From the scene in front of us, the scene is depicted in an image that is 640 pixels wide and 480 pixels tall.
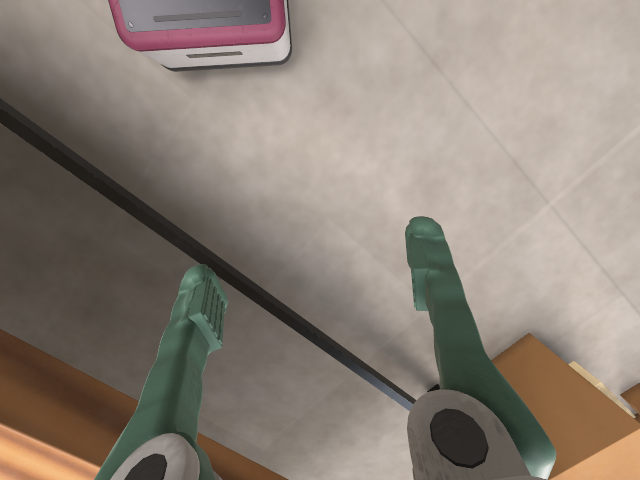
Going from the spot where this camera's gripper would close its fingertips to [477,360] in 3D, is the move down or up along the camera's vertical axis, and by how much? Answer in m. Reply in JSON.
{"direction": "down", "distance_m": 0.016}

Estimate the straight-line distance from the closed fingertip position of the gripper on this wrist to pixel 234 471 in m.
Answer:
0.304

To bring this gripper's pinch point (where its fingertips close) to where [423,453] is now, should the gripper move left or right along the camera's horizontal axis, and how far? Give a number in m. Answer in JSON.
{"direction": "right", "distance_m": 0.024}

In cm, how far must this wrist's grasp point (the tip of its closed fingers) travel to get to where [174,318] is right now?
6.8

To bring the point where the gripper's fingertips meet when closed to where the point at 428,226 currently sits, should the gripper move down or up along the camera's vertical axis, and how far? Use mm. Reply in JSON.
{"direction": "up", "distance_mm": 19}

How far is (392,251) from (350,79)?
630 millimetres

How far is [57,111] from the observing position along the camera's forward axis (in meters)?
0.814

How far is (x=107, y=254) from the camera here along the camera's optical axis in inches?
38.41

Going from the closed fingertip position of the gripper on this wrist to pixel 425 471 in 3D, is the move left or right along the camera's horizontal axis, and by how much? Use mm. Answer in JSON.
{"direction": "right", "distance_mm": 23}

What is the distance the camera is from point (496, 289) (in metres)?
1.062

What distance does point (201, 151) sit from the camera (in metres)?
0.862

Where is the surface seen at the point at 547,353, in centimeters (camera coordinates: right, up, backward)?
(95.1, -47.5, -103.3)

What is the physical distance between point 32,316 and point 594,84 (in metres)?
2.315

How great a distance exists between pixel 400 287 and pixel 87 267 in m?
1.279

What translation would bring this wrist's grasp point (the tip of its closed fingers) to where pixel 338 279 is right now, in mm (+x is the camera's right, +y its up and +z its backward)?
(82, -152, -896)

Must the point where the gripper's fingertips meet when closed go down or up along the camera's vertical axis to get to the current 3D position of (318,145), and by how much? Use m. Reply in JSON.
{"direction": "up", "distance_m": 0.343}

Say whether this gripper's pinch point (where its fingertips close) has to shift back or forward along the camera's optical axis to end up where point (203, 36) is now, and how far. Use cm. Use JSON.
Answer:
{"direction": "forward", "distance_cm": 42.7}

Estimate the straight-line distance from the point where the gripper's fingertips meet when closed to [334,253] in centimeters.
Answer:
86.2

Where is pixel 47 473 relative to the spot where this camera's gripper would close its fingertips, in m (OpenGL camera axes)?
(-0.231, -0.190, -0.079)

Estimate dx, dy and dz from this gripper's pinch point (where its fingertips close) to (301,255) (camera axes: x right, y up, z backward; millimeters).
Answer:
(-69, -50, -858)
